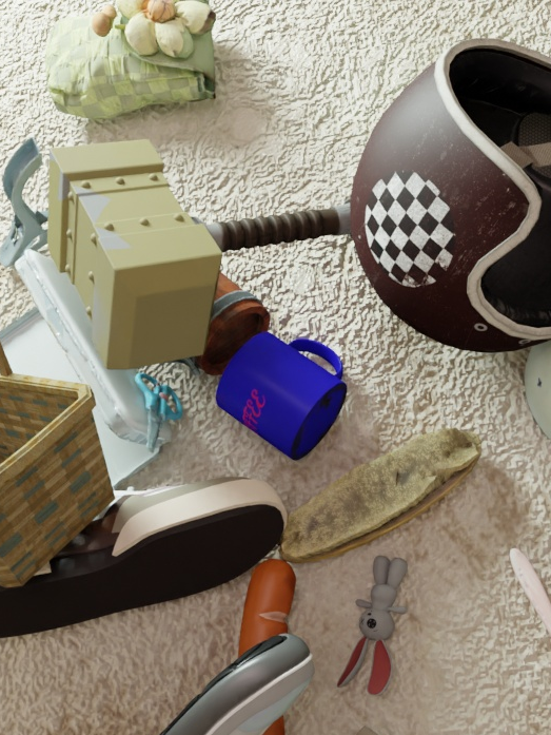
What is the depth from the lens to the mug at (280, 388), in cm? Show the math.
Edge pixels: (237, 350), (334, 422)
True size across the line of sight ≈ 10.6 cm
Size in pixels = √((334 - 237)² + (422 - 350)²) = 121 px
Focal length ≈ 970 px
Depth = focal length · true size / size in pixels = 970 · 10.6 / 121 = 85.0 cm
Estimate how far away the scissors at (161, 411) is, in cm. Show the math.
Edge pixels: (141, 371), (156, 450)
True size across the line of sight ≈ 6.9 cm
Size in pixels = √((156 - 141)² + (450 - 371)²) = 80 px
Depth = focal length · true size / size in pixels = 970 · 6.9 / 80 = 83.7 cm
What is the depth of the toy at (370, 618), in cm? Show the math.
Edge pixels: (400, 558), (369, 693)
True size across the line of sight ≈ 11.3 cm
Size in pixels = √((400 - 369)² + (693 - 558)²) = 139 px
Depth = focal length · true size / size in pixels = 970 · 11.3 / 139 = 78.9 cm
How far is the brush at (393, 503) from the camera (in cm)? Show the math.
Edge pixels: (280, 548), (479, 442)
True size across the line of sight ≈ 18.9 cm
Size in pixels = √((479 - 280)² + (548 - 442)²) = 225 px
Depth = focal length · true size / size in pixels = 970 · 18.9 / 225 = 81.5 cm
